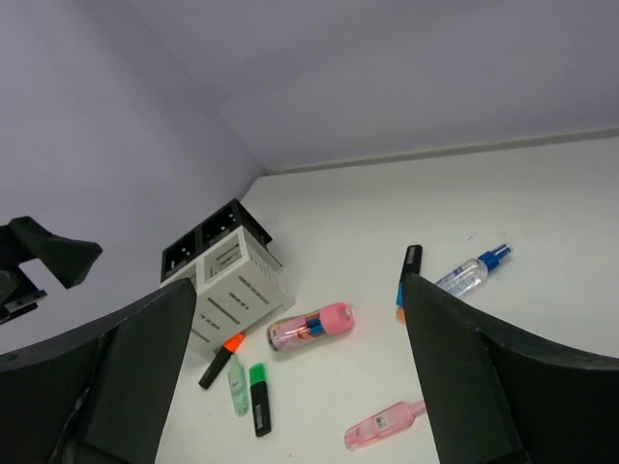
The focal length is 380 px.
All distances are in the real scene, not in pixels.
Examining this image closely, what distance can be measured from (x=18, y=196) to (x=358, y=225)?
24.73 inches

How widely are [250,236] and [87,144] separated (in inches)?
16.22

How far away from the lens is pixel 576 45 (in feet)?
1.65

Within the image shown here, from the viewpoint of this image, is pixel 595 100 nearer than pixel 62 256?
No

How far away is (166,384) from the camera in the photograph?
12.0 cm

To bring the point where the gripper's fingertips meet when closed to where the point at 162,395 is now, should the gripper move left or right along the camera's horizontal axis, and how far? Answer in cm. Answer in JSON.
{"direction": "left", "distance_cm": 4.0}

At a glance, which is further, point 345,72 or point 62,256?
point 345,72

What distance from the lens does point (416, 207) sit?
651 mm

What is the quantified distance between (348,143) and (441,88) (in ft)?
0.86

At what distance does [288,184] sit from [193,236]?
29.7 centimetres

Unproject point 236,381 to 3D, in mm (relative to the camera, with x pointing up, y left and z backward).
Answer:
(-229, 117, -597)

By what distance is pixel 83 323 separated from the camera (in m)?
0.79

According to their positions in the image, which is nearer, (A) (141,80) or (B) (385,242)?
(B) (385,242)

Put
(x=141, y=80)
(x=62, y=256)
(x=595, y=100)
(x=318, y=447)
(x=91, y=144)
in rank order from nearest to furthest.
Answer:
(x=62, y=256)
(x=318, y=447)
(x=595, y=100)
(x=91, y=144)
(x=141, y=80)

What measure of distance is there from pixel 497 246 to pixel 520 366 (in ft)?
1.63

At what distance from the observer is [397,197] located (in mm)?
696

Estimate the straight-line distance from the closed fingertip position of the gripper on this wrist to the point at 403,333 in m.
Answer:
0.39

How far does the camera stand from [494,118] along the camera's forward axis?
0.64m

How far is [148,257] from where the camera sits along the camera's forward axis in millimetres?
878

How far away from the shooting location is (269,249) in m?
0.81

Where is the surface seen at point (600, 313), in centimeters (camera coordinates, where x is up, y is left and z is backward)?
(-8.2, -30.2, -39.5)

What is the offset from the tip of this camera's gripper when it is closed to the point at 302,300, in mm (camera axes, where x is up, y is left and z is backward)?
(-92, 10, -504)

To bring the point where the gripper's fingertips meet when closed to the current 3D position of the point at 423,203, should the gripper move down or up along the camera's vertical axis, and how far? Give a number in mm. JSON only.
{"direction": "up", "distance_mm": 73}

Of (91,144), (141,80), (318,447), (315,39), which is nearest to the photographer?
(318,447)

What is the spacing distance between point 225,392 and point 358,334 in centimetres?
23.9

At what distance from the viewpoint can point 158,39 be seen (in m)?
0.88

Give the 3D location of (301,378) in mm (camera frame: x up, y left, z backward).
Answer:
(-206, 15, -548)
